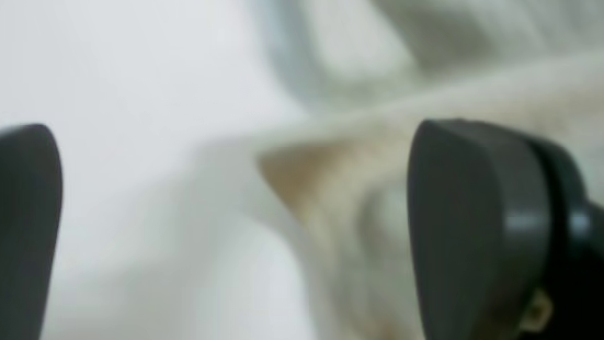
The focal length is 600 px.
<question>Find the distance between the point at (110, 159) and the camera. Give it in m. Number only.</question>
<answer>0.198</answer>
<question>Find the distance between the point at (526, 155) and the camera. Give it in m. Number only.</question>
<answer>0.080</answer>
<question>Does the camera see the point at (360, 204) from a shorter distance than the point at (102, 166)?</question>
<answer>yep</answer>
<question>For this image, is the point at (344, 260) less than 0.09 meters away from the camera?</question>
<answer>nope</answer>
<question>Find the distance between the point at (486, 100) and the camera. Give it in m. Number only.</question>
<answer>0.151</answer>
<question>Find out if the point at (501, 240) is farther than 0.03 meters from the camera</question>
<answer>yep</answer>
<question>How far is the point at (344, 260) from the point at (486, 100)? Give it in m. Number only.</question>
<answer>0.060</answer>
